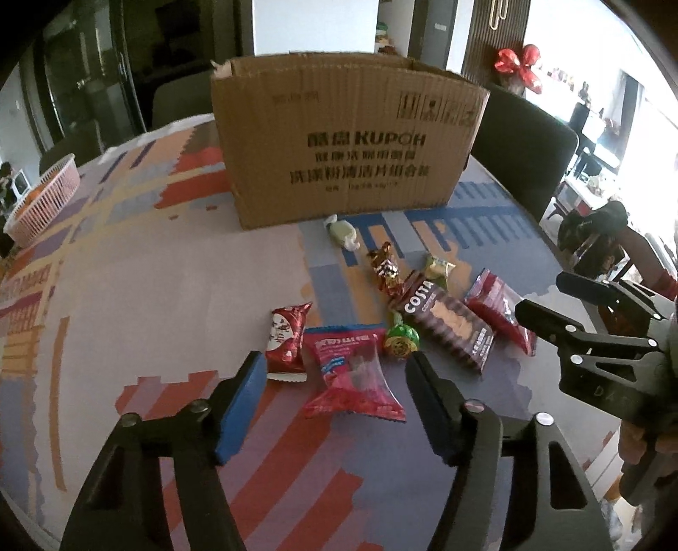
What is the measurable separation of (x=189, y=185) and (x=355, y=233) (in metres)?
0.24

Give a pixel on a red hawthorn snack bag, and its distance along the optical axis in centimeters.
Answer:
(502, 312), 18.3 centimeters

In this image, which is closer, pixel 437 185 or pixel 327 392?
pixel 327 392

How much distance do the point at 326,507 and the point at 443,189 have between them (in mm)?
303

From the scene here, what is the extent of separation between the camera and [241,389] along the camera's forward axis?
0.266 feet

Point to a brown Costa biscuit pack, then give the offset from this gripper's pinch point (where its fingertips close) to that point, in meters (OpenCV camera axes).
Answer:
(445, 324), offset (0.081, -0.008, 0.049)

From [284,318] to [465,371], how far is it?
0.458 ft

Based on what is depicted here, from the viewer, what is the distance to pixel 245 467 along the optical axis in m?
0.13

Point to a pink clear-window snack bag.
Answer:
(352, 377)

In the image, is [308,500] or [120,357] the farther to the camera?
[120,357]

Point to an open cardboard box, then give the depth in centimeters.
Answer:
[339, 140], 18.2 centimeters

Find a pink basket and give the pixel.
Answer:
(43,199)

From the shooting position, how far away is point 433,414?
77 millimetres

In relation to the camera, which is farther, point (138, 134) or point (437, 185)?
point (138, 134)

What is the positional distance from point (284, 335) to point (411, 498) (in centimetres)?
14.0

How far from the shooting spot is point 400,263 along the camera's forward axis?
0.23 m

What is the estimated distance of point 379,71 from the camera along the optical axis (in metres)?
0.14

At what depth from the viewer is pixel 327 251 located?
232 mm

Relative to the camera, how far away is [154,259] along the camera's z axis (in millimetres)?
221

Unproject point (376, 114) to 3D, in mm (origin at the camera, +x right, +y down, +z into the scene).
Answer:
(31, -134, 167)

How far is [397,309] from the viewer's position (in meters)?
0.19

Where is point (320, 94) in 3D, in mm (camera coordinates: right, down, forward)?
(-11, -136, 146)

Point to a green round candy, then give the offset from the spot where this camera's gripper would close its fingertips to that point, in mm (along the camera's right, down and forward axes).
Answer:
(401, 339), offset (43, -2, 33)
